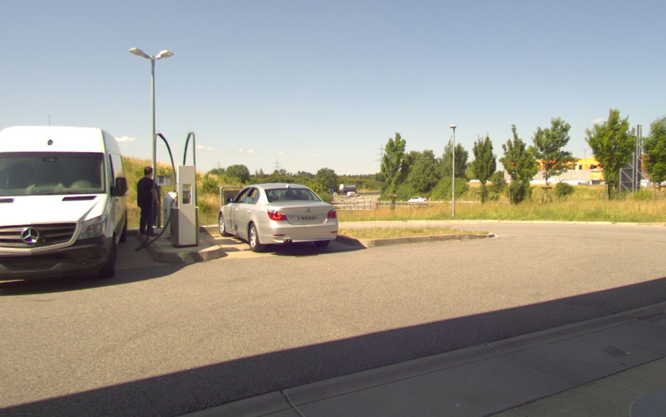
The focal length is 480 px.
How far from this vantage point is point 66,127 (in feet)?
28.8

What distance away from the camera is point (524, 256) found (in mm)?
9278

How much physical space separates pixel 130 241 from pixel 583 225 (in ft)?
51.2

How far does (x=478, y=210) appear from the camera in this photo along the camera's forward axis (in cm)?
2656

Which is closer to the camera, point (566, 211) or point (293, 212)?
point (293, 212)

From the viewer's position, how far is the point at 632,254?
9154mm

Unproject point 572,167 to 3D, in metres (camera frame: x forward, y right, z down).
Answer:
(30.21, 15.71, -2.57)

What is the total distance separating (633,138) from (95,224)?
26906 mm

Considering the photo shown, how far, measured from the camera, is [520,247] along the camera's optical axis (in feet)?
34.4

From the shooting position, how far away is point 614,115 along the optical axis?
2561cm

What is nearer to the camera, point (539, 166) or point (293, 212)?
point (293, 212)

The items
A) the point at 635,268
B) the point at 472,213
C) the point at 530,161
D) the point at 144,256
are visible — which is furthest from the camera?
the point at 530,161

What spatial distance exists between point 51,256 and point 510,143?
27173 mm

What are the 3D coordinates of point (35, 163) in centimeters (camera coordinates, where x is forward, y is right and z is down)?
(876, -528, -78)

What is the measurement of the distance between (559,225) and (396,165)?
14969 mm

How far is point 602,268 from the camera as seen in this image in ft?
25.2

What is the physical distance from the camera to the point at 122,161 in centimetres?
1323

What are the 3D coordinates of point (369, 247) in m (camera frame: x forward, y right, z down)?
(10.96, 0.87, 0.86)

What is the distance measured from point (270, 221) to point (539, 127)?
28174 millimetres

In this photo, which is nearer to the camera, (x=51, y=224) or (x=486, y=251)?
(x=51, y=224)

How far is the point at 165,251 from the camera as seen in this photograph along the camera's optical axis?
9.33 metres

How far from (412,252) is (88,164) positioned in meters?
6.57

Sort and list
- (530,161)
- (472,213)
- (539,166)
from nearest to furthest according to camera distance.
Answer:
1. (472,213)
2. (530,161)
3. (539,166)
